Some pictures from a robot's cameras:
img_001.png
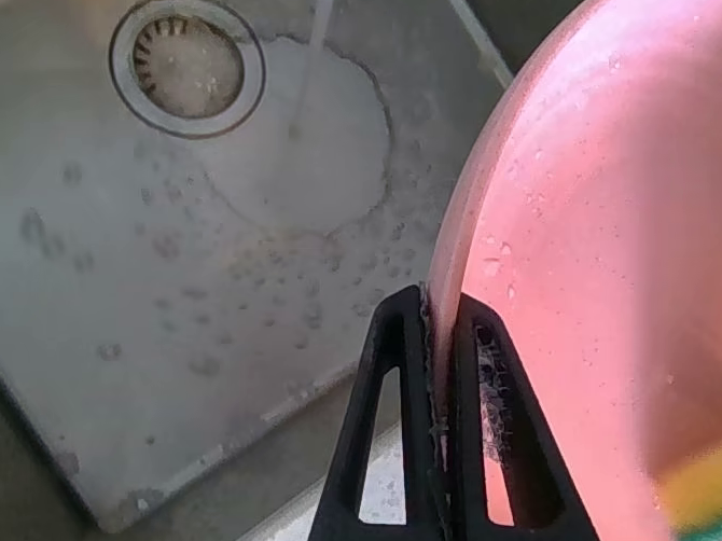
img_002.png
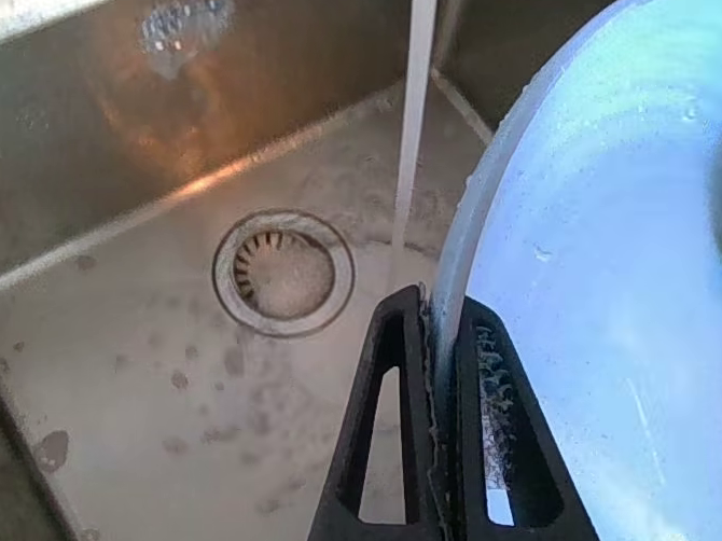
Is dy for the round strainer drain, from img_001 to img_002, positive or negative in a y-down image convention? Positive
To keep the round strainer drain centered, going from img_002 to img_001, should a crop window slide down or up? Up
